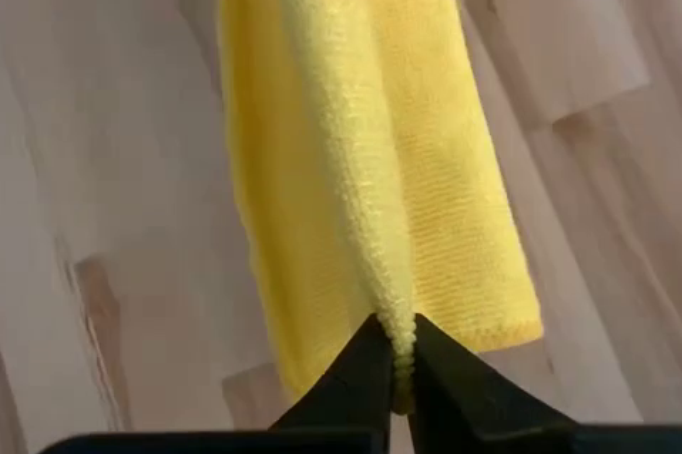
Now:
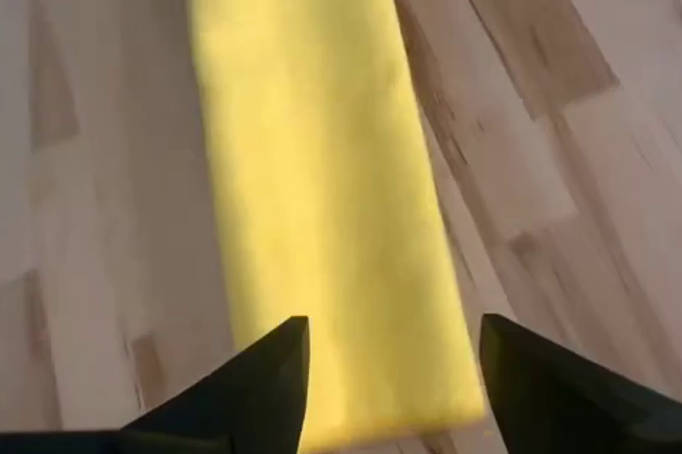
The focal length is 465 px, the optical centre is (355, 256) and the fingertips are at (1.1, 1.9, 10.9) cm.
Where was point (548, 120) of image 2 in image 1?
out of view
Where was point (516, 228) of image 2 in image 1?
[565, 105]
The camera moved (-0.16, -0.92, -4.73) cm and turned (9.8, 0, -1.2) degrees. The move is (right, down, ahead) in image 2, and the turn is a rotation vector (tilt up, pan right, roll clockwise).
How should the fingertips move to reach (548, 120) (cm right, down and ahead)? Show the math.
Same point in image 1: out of view, so can't triangulate
Estimated depth ≈ 21.5 cm
Right of the camera = (x - centre x) × depth / focal length = (548 - 355) × 21.5 / 465 = 8.9 cm
Down from the camera = (y - centre y) × depth / focal length = (120 - 256) × 21.5 / 465 = -6.3 cm
From the fingertips = (right, down, depth) - fingertips = (8.9, -6.3, 21.5) - (1.1, 1.9, 10.9) = (7.8, -8.2, 10.6) cm
Between the fingers? no
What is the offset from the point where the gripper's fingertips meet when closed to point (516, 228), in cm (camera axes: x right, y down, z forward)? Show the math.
Same point in image 1: (565, 105)
Lens distortion: small
Without the rotation = (565, 105) rotated by (-9.8, 0, 1.2) degrees = (559, 193)
Shift in x = 559 - 516 = 43 px
Pixels from centre = 559 - 355 = 204 px
Depth = (focal length × move right - pixels from centre × move ahead) / shift = (465 × (-0.16) - 204 × (-4.73)) / 43 = (-74.4 - (-964.92)) / 43 = 890.52 / 43 = 20.7 cm
Right of the camera = (x - centre x) × depth / focal length = (516 - 355) × 20.7 / 465 = 7.2 cm
Down from the camera = (y - centre y) × depth / focal length = (228 - 256) × 20.7 / 465 = -1.2 cm
From the fingertips = (right, down, depth) - fingertips = (7.2, -1.2, 20.7) - (1.1, 1.9, 10.9) = (6.1, -3.1, 9.8) cm
Between the fingers? no
